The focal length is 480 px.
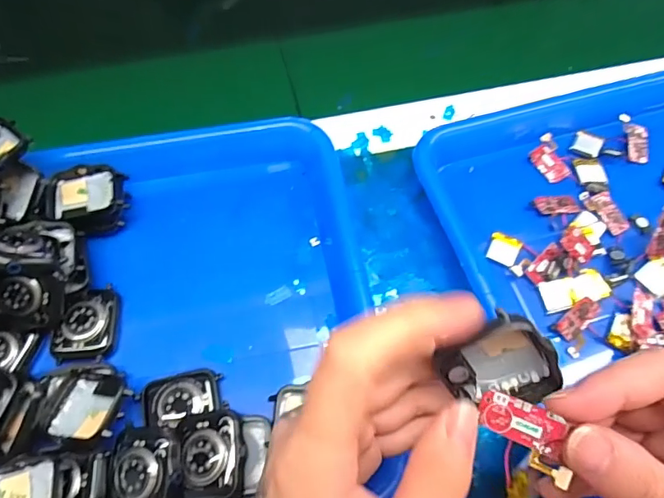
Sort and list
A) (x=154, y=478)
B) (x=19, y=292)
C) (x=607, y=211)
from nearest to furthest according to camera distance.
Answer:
1. (x=154, y=478)
2. (x=19, y=292)
3. (x=607, y=211)

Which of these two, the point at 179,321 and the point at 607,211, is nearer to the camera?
the point at 179,321

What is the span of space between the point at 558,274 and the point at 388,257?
10.9 cm

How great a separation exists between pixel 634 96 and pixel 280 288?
0.982 ft

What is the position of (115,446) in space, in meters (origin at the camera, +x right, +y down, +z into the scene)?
(-0.112, 0.102, 0.246)

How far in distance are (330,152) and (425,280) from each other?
0.353ft

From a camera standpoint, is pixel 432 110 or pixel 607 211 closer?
pixel 607 211

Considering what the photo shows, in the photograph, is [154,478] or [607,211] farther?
[607,211]

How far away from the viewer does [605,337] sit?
0.296 meters

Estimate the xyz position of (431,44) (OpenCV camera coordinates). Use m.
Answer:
(0.327, -0.674, 1.579)

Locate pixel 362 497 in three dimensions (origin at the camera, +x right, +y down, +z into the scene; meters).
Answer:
(0.010, 0.080, 0.154)

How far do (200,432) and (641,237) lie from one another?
0.307 metres

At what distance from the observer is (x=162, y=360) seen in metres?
0.283

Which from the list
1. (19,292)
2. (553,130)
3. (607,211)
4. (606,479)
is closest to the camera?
(606,479)

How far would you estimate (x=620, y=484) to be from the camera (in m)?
0.158

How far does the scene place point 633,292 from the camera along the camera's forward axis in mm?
300

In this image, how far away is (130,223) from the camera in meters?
0.321

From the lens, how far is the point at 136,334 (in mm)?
288

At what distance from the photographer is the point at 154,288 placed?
12.03 inches

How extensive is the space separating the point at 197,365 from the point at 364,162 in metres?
0.184

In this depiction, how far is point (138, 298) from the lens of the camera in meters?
0.300

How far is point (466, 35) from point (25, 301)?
5.070 feet

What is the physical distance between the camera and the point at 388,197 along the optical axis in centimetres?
34.1
